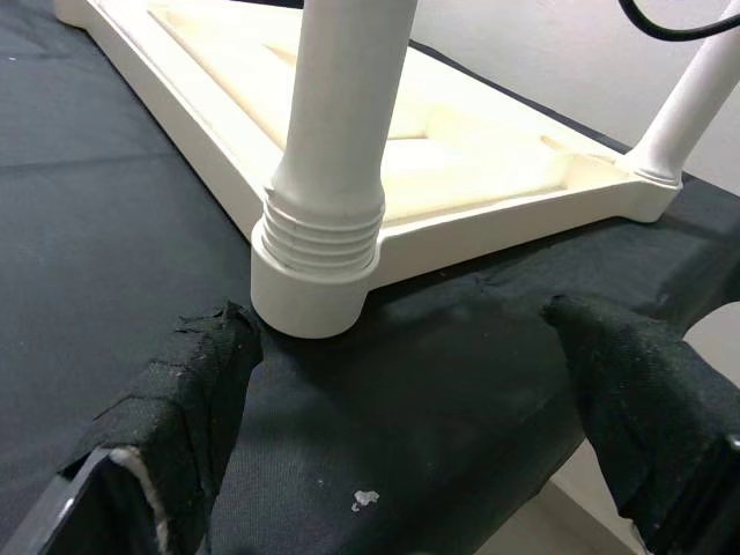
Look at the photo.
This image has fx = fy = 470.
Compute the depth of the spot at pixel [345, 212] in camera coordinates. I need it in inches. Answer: Roughly 6.9 in from the viewpoint.
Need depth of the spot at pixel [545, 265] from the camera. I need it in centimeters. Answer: 30.1 cm.
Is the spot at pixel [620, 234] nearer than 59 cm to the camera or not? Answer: Yep
